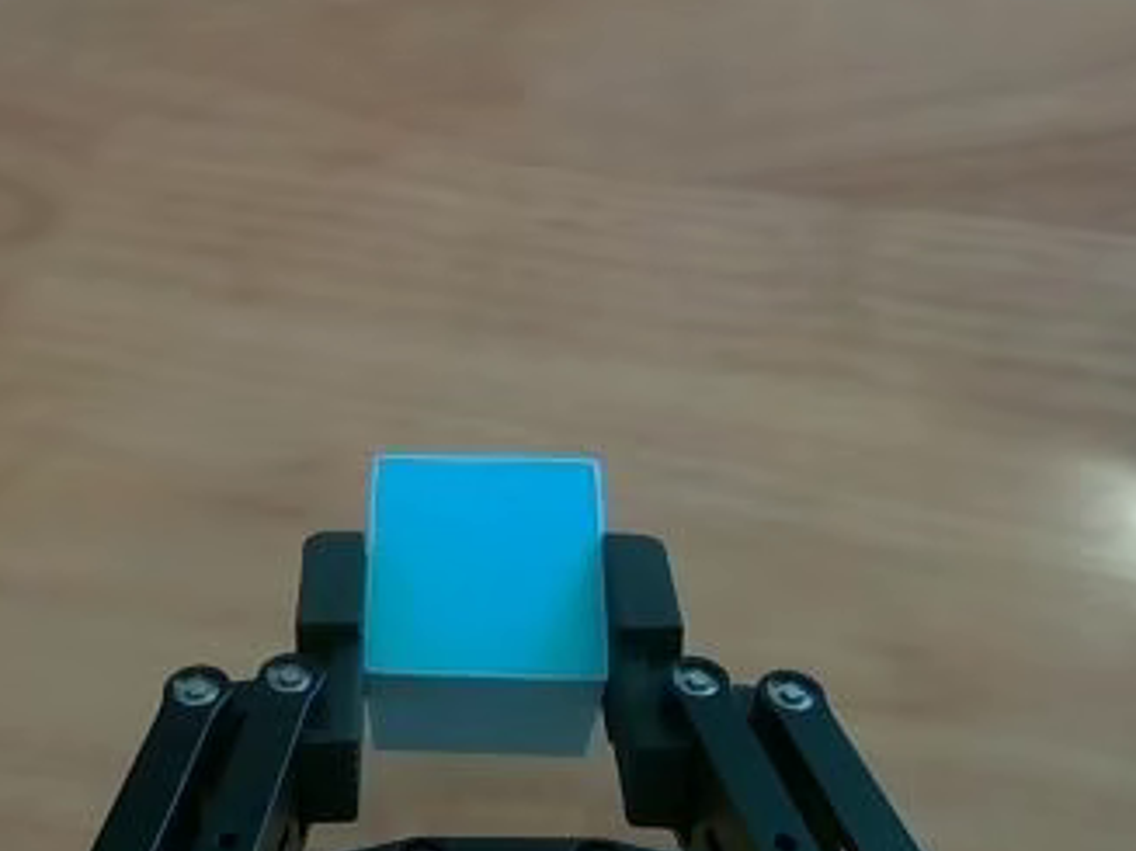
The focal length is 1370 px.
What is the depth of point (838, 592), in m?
0.23
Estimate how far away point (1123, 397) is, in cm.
24.8
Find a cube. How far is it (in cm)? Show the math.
Pixel: (488, 543)
Endpoints: (486, 456), (486, 752)
Span in the image = 752 - 456 = 296 px
Actual span ≈ 3.7 cm
Depth = focal length × actual span / span in the image = 1370 × 3.7 / 296 = 17.1 cm
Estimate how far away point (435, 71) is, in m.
0.32
